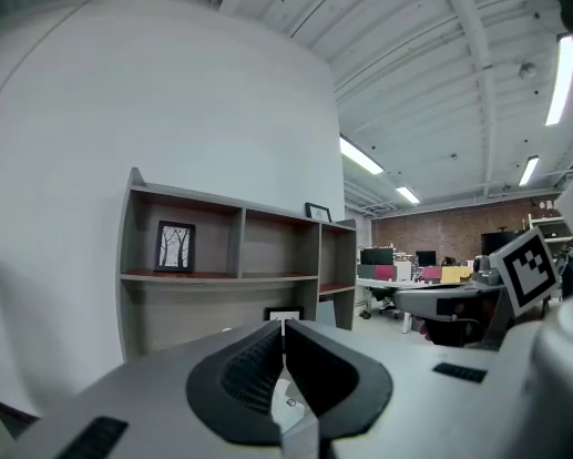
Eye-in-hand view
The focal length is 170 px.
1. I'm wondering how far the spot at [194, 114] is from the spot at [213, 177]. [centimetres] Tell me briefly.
The distance separating the spot at [213, 177] and the spot at [194, 114] is roughly 28.2 centimetres.
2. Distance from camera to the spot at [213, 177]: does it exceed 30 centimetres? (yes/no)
Yes
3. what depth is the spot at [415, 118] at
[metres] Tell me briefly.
Seen from the camera, the spot at [415, 118] lies at a depth of 1.691 metres.
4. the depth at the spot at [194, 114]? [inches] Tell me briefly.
The spot at [194, 114] appears at a camera distance of 20.8 inches.
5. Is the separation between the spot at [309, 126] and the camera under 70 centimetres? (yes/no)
No
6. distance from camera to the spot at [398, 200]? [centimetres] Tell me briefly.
The estimated depth of the spot at [398, 200] from the camera is 429.0 centimetres.
